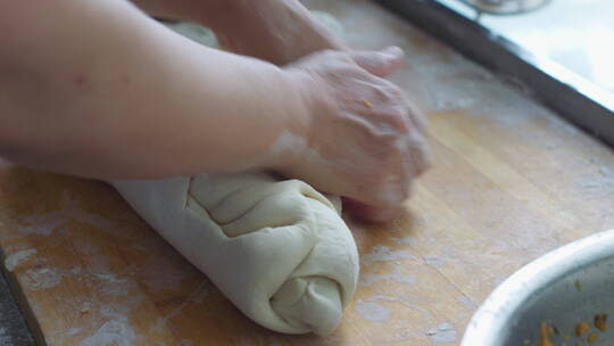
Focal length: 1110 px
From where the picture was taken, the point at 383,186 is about 85 centimeters away.
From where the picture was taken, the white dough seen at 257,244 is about 76 centimeters away.
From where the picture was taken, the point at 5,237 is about 83 centimeters away.
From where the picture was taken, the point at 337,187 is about 83 centimeters away.
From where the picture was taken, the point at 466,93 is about 107 centimeters away.
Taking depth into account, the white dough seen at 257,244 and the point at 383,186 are 14 centimeters apart.
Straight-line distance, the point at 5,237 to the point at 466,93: 46 centimeters.
